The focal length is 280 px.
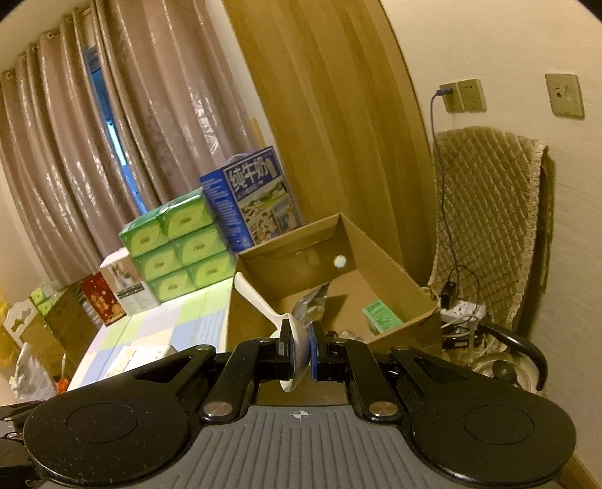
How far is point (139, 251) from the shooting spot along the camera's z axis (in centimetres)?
67.9

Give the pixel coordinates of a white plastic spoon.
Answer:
(263, 305)

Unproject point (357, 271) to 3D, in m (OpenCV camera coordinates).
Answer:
(0.120, 0.024, 0.571)

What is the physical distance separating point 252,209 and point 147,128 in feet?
3.967

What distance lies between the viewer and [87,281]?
0.674 metres

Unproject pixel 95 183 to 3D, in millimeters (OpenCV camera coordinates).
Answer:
(-1270, -476, 1376)

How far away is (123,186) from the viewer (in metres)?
1.410

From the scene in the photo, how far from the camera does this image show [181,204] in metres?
0.645

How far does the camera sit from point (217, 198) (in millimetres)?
668

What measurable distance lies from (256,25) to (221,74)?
0.899 meters

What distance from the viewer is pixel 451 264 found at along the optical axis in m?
0.822

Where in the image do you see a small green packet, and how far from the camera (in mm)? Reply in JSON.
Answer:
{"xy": [382, 318], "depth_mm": 350}

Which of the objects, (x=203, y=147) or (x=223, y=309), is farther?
(x=203, y=147)

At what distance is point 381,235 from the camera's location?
943mm

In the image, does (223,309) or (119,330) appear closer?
(223,309)

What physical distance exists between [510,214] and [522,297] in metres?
0.205

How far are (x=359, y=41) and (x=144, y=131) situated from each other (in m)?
1.300

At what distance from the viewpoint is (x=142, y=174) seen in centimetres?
140.3

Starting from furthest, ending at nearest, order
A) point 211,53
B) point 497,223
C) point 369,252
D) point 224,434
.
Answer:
point 211,53 > point 497,223 > point 369,252 > point 224,434
